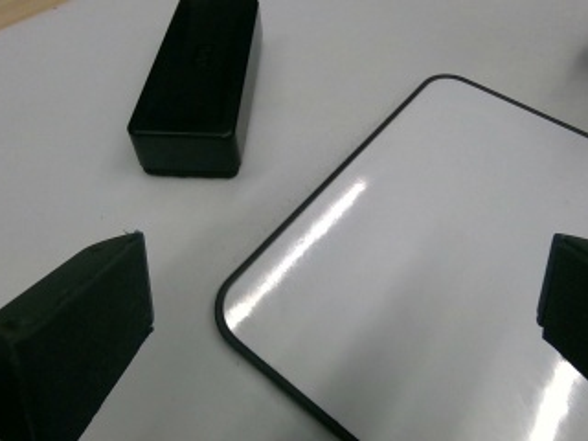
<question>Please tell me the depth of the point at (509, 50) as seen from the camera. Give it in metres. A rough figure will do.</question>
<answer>0.27 metres.</answer>
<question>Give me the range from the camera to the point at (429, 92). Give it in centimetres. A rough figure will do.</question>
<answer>24 centimetres.</answer>
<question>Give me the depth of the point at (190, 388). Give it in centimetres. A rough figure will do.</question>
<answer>15 centimetres.</answer>
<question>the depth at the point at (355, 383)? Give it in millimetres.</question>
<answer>144 millimetres.</answer>
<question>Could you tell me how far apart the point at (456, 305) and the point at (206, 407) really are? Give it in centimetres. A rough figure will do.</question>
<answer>10 centimetres.</answer>
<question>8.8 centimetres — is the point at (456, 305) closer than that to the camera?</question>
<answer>Nope.</answer>
